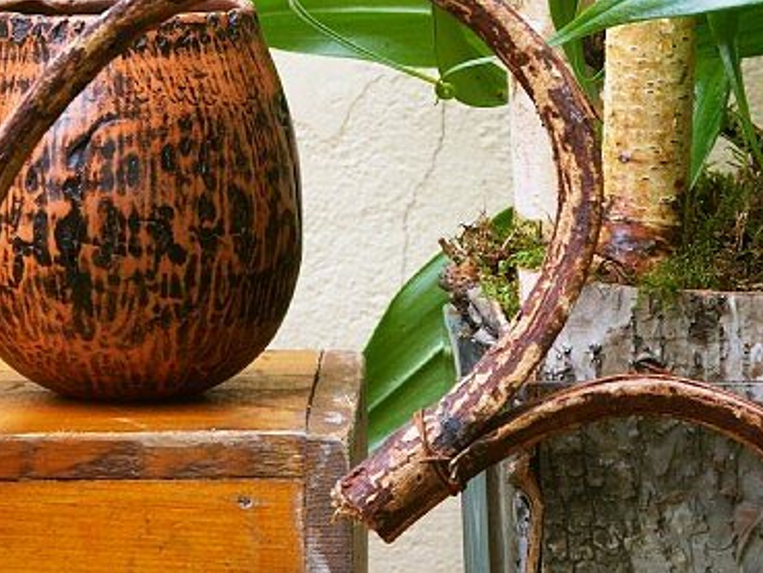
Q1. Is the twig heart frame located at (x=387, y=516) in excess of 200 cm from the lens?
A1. no

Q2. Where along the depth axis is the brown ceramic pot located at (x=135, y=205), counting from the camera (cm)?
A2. 94.2 cm

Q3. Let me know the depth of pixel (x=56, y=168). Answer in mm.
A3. 944 mm

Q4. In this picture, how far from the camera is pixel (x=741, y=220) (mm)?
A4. 951 mm

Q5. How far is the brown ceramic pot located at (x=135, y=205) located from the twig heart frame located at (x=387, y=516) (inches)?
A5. 5.3 in

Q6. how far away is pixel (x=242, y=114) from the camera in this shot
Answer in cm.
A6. 96.5 cm

